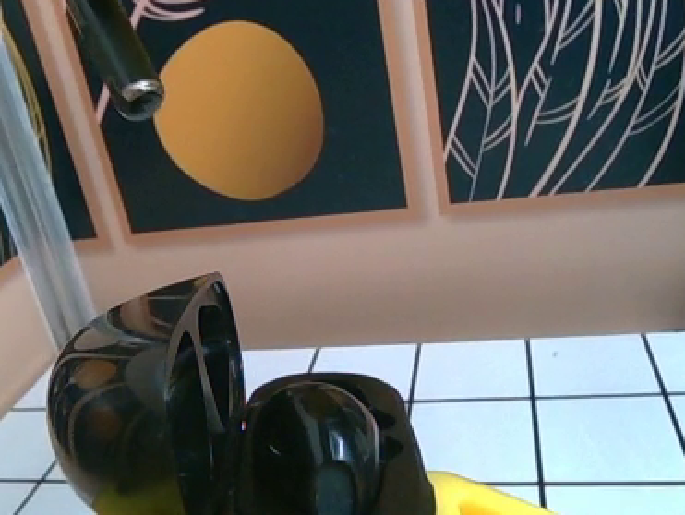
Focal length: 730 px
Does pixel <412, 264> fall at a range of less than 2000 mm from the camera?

Yes.

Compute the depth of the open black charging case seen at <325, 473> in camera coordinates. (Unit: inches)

2.5 in.

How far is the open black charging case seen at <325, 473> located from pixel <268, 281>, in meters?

0.732 m.

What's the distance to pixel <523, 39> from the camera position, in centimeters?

64.5 cm.

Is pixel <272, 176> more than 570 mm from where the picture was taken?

Yes.

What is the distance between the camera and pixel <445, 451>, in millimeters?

558 mm.

